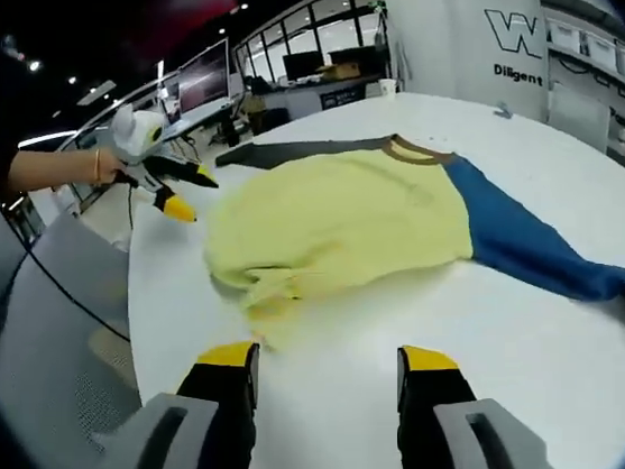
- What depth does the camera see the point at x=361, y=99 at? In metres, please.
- 2.164 m
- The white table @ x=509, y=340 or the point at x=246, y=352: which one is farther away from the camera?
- the white table @ x=509, y=340
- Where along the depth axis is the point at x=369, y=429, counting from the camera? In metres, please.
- 0.108 m
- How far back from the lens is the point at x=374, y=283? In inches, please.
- 7.7 in
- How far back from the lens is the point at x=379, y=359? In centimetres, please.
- 14.4 cm
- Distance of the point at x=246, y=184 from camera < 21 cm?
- no
